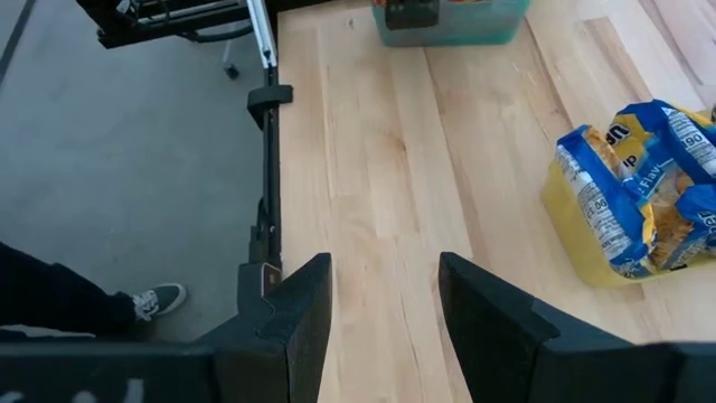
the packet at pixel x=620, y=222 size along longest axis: 120 millimeters
